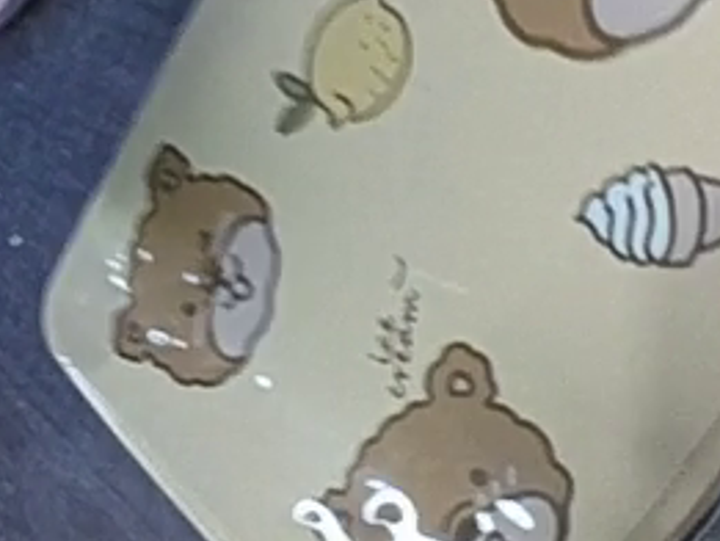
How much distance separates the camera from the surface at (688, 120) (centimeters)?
11.8
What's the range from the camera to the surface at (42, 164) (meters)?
0.260
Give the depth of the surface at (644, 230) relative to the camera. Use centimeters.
12.0
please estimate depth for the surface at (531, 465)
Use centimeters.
12.6
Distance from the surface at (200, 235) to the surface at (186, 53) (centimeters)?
3.3
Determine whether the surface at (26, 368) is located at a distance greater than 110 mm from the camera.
Yes
